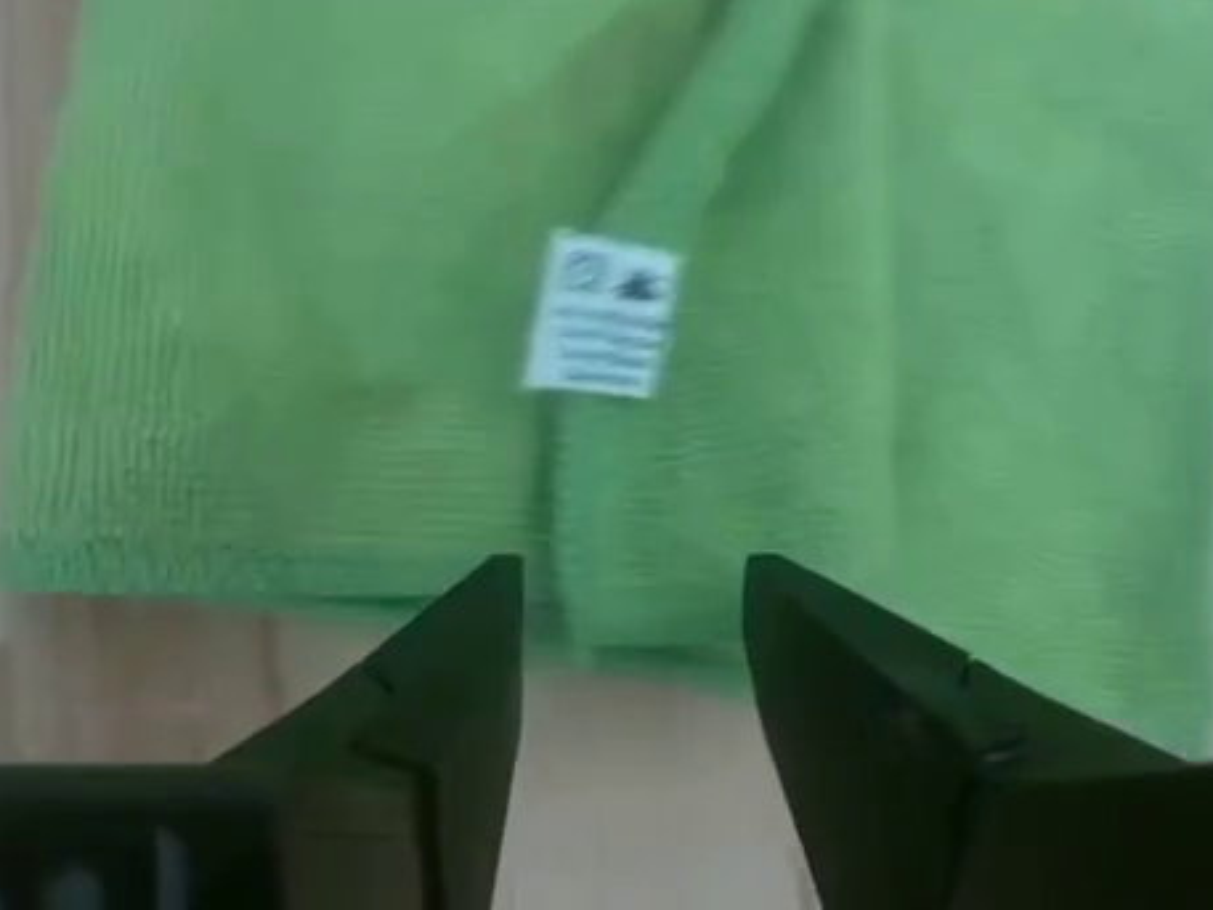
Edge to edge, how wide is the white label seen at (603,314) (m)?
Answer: 0.021
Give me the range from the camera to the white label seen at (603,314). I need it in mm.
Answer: 130
